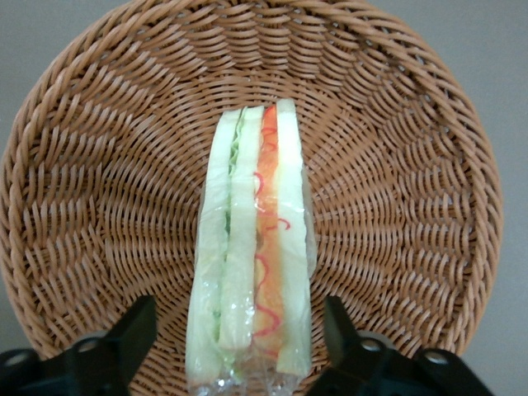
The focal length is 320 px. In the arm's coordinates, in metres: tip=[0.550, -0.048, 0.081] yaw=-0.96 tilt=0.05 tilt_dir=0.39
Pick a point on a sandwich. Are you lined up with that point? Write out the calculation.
Sandwich: pixel (252, 264)
Going straight down, the gripper lands at: (242, 304)
Error right in the image: about 0.006 m
Error up in the image: about 0.031 m
Image right, in the arm's axes = (cos(yaw), sin(yaw)) = (cos(-0.96), sin(-0.96)) = (0.574, -0.819)
Image up, in the arm's axes = (-sin(yaw), cos(yaw)) = (0.819, 0.574)
Move = error right * image right + error up * image up = 0.006 * (0.574, -0.819) + 0.031 * (0.819, 0.574) = (0.029, 0.013) m
Target = tip + move = (0.550, -0.048) + (0.029, 0.013) = (0.579, -0.035) m
Length of the move = sqrt(0.029^2 + 0.013^2) = 0.032 m
Lined up (within 0.02 m)? 0.032 >= 0.02, so no
